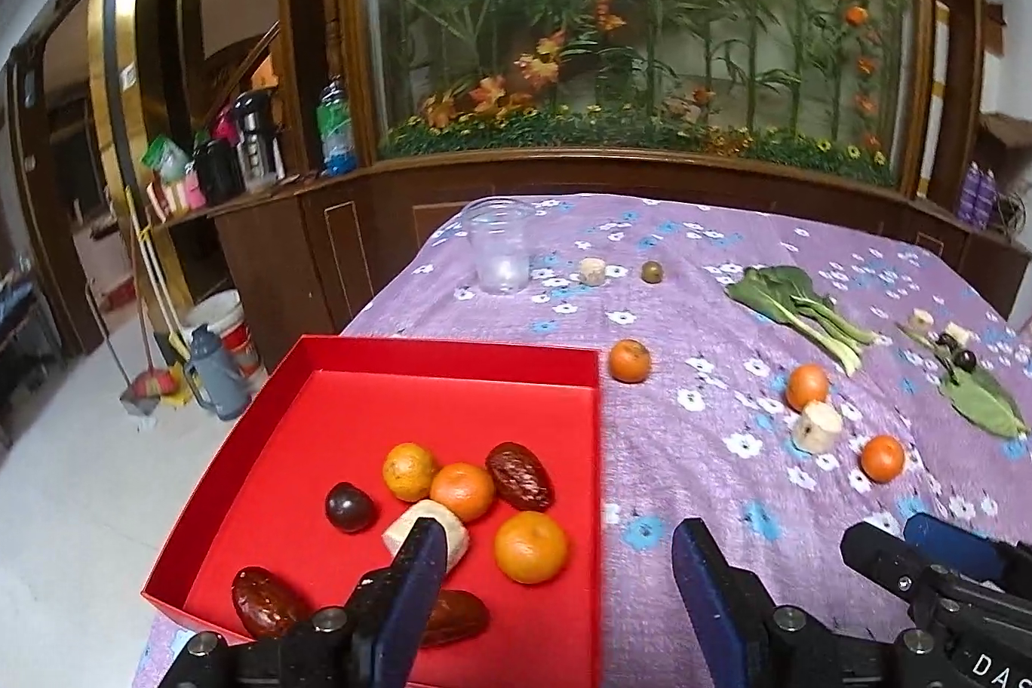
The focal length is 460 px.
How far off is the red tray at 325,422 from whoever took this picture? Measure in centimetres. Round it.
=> 30
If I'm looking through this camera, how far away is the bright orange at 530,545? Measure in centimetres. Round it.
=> 21
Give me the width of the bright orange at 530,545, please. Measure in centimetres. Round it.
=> 4
